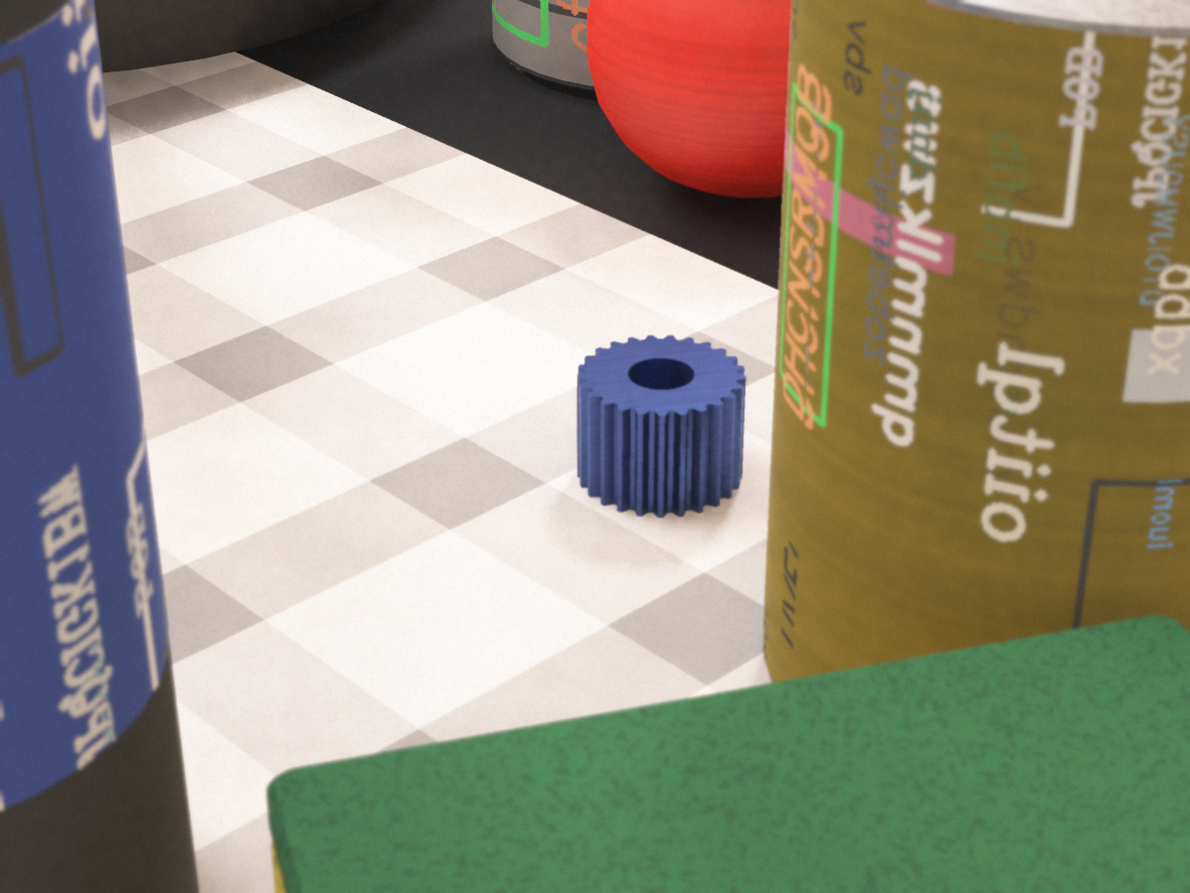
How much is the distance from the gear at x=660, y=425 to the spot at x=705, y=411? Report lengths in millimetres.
7 mm.
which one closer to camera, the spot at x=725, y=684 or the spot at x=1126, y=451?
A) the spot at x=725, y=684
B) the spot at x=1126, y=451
B
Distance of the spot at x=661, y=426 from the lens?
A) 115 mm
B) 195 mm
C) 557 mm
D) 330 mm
D
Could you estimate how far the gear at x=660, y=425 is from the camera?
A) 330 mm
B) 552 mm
A
